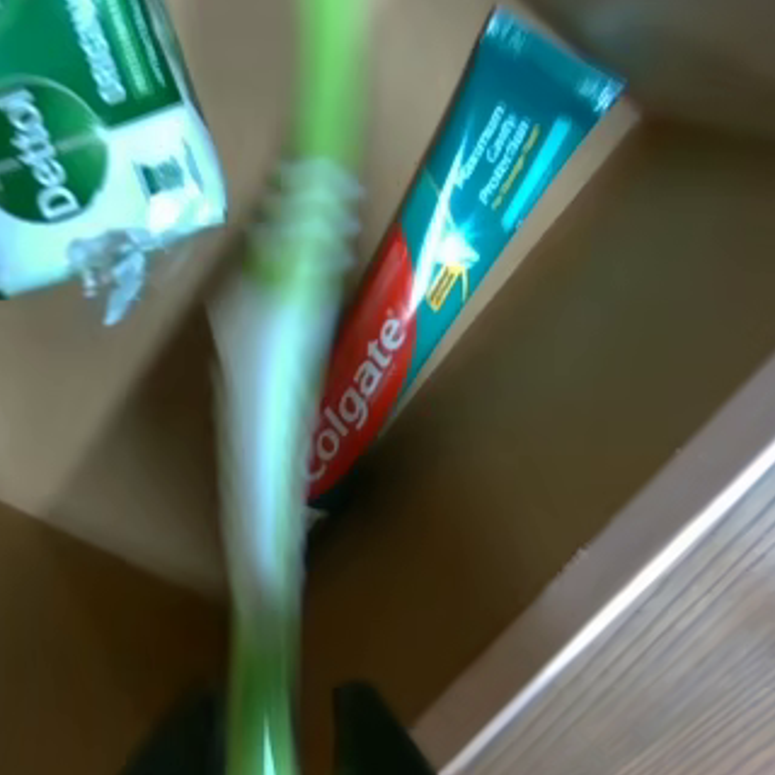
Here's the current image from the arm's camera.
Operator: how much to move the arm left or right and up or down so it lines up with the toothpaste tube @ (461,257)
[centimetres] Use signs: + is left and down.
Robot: (-4.4, -2.5)
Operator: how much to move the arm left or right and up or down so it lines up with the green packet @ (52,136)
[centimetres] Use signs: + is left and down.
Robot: (4.5, -5.6)
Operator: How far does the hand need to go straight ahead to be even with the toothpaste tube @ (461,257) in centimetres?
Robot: 12.2
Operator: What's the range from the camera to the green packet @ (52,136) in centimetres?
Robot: 15.4
